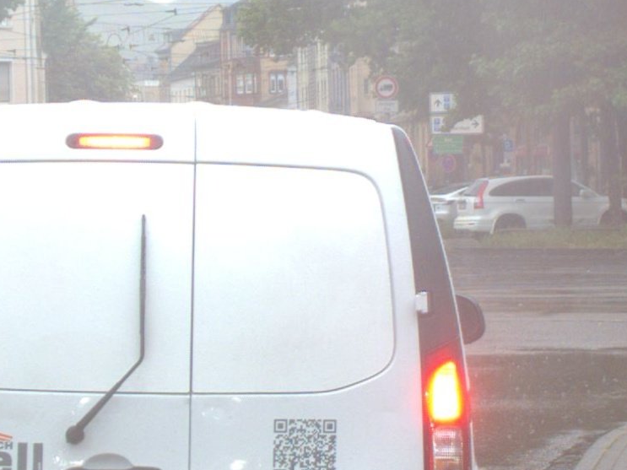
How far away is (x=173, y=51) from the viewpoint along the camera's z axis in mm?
6897

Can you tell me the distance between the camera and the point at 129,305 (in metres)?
6.84

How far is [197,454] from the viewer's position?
683 centimetres

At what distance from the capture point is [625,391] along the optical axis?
6.93 metres

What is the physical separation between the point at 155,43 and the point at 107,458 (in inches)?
38.7

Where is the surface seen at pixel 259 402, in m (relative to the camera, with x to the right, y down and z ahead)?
(-0.13, 0.40, 6.85)

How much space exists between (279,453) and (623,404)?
821mm

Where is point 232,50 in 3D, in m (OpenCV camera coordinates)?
(-0.19, -0.43, 6.82)

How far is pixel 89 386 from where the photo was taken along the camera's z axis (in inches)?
270

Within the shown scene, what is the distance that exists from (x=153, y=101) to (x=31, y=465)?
90 centimetres

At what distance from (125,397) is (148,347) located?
139 millimetres

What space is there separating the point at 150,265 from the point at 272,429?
1.58 feet

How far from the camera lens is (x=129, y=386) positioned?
6.83m

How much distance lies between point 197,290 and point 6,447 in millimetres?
594

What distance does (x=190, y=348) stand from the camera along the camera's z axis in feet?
22.4

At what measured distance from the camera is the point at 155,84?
6786mm

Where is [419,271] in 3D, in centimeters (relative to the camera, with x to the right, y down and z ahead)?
(25, 9, 691)

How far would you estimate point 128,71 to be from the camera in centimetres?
688
